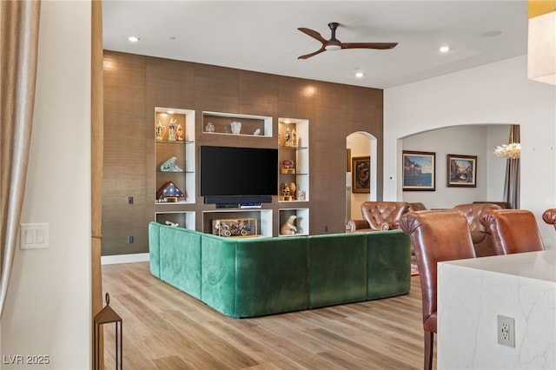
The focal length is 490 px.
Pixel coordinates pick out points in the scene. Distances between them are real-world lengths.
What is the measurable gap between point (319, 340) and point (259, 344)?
1.54ft

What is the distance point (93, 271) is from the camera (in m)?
2.21

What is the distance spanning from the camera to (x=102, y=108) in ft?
7.51

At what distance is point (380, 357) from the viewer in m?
3.38

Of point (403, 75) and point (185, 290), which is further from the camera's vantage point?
point (403, 75)

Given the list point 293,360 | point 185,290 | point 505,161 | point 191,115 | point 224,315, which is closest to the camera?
point 293,360

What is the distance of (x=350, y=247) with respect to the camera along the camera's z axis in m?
4.82

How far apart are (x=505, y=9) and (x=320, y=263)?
152 inches

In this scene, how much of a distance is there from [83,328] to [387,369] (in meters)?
1.97

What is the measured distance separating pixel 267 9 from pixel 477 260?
4.52m

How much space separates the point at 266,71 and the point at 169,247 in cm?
436

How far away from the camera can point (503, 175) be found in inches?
475

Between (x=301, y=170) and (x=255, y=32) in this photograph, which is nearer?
(x=255, y=32)

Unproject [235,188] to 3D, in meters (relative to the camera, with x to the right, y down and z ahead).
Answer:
(-0.74, 0.05, 8.51)

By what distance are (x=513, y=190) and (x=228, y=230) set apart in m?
7.21

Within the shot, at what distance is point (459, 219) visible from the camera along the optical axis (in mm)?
2801

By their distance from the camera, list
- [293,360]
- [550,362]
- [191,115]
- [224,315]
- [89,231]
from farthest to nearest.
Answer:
[191,115], [224,315], [293,360], [89,231], [550,362]

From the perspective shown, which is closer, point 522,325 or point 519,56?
point 522,325

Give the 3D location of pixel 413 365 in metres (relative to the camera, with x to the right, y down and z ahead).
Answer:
(0.90, 1.19, 3.22)

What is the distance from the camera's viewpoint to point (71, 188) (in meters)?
2.04

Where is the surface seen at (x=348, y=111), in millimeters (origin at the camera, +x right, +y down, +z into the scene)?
(1451, -1504, 9969)

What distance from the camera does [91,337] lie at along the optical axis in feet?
7.01

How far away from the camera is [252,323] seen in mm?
4191
